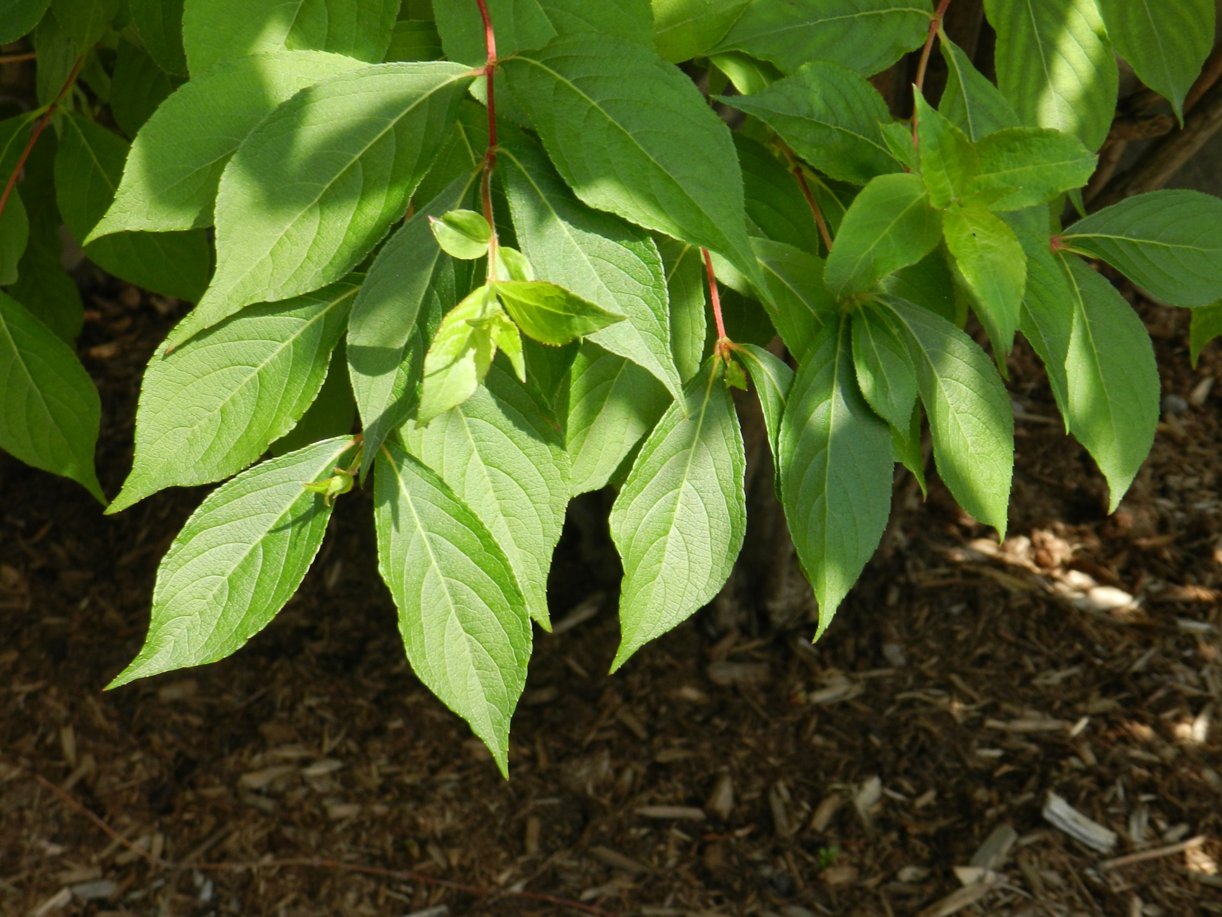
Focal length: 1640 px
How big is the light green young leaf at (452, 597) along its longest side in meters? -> 0.086 m
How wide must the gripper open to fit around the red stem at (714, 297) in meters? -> 0.003 m
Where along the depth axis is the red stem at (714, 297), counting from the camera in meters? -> 0.424 m
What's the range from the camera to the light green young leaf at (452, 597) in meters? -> 0.401 m
